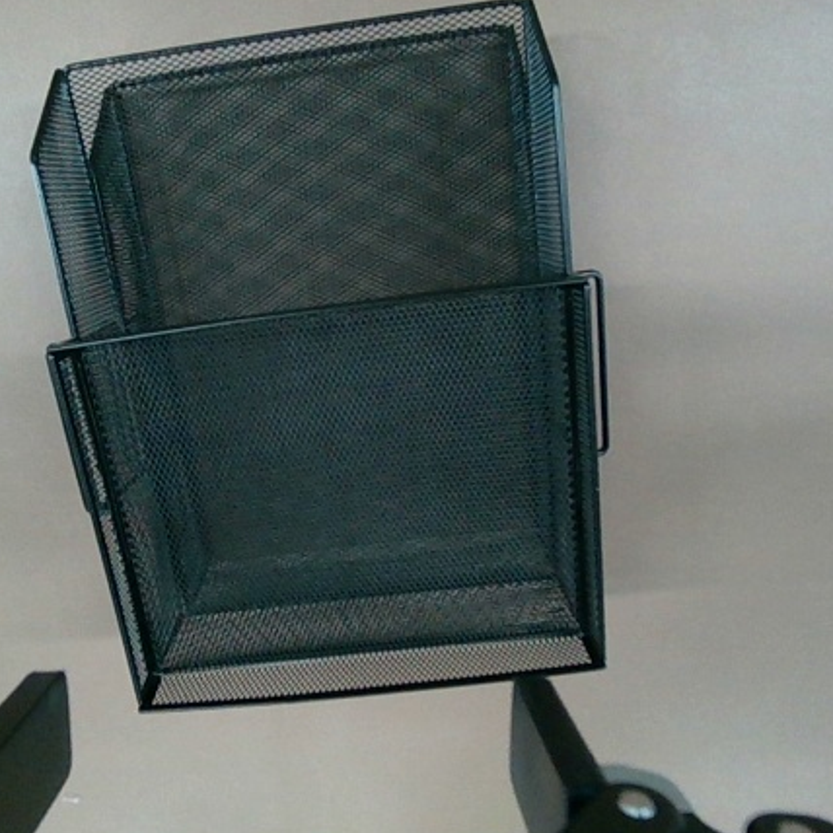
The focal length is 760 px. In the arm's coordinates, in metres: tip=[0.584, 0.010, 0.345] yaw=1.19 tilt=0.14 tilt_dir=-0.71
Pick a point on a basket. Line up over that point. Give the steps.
Basket: pixel (327, 380)
Spot straight below the gripper: (349, 382)
Offset right in the picture ≈ -0.014 m
Offset up in the picture ≈ 0.001 m
Picture right, in the arm's axes = (cos(yaw), sin(yaw)) = (cos(1.19), sin(1.19)) = (0.372, 0.928)
Picture up, in the arm's axes = (-sin(yaw), cos(yaw)) = (-0.928, 0.372)
Move = offset right × picture right + offset up × picture up = -0.014 × (0.372, 0.928) + 0.001 × (-0.928, 0.372) = (-0.006, -0.013) m
Goal = tip + move = (0.584, 0.010) + (-0.006, -0.013) = (0.578, -0.003) m
Length of the move = √((-0.006)² + (-0.013)²) = 0.014 m
Lined up before moving (within 0.02 m)? 0.014 < 0.02, so yes
